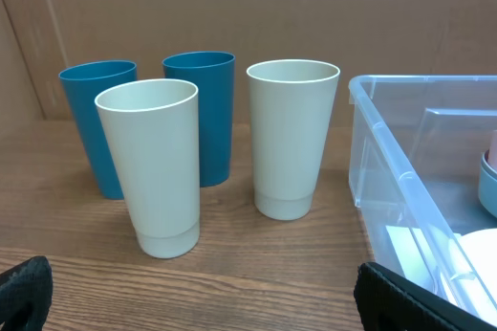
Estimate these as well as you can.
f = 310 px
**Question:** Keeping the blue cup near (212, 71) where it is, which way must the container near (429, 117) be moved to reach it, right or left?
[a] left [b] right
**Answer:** [a]

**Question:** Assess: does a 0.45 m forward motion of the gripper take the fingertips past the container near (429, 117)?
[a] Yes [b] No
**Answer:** [a]

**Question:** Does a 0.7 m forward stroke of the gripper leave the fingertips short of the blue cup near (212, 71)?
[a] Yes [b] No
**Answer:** [b]

